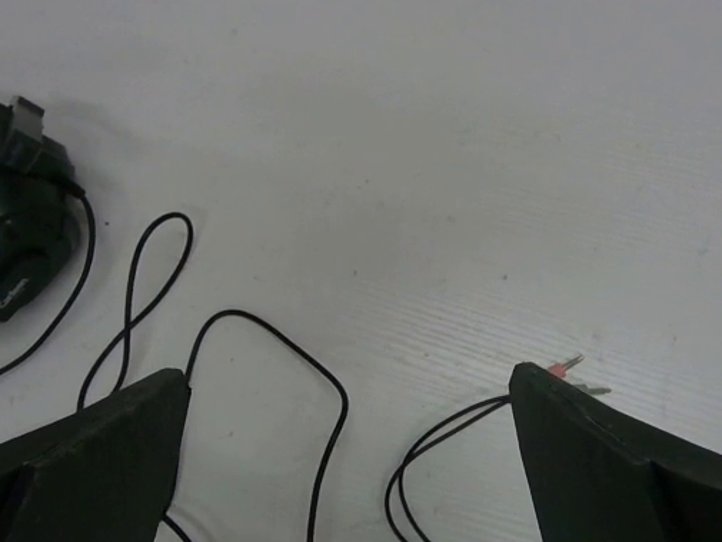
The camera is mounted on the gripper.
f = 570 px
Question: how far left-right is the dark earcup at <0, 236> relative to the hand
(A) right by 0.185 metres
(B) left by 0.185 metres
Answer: B

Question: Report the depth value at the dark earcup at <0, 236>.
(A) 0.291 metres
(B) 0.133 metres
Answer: A

